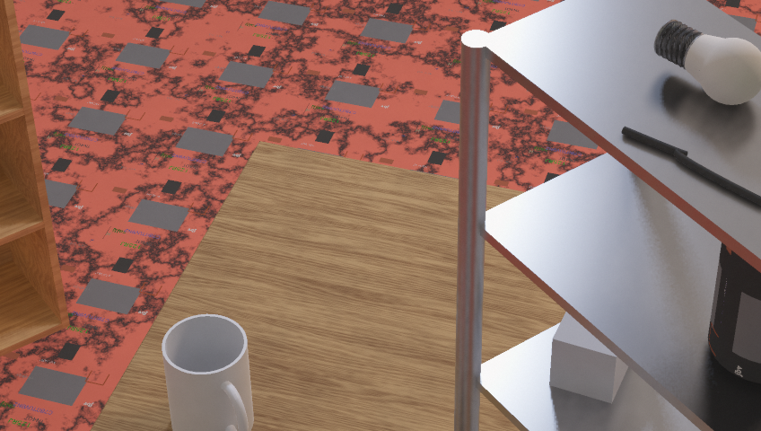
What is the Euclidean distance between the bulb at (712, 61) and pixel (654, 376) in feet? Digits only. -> 0.7
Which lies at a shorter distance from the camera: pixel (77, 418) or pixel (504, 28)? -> pixel (504, 28)
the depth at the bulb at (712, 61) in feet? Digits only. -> 3.7
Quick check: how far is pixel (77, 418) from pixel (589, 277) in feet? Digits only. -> 5.4
